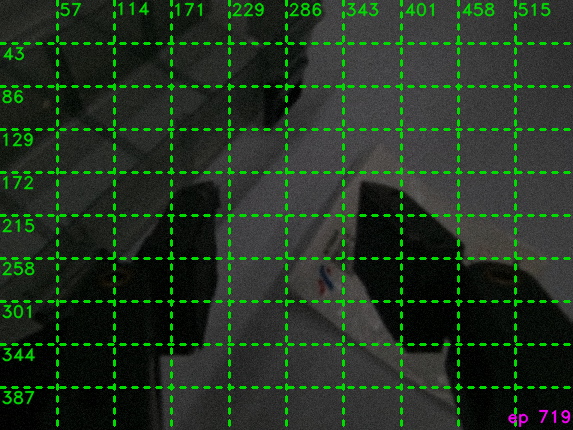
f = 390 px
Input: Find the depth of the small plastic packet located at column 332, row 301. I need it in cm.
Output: 14.3
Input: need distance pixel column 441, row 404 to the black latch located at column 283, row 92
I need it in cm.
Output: 13.2
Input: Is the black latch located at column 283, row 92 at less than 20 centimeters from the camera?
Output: Yes
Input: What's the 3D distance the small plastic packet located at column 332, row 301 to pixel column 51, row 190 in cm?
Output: 11.8
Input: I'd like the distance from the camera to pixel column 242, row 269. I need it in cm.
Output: 14.8
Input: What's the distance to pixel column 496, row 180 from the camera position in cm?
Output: 19.4
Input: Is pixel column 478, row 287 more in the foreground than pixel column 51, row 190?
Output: Yes
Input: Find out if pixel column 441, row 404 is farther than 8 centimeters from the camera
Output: Yes
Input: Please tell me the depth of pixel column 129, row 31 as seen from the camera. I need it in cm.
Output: 16.9
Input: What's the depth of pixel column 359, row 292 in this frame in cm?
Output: 14.8
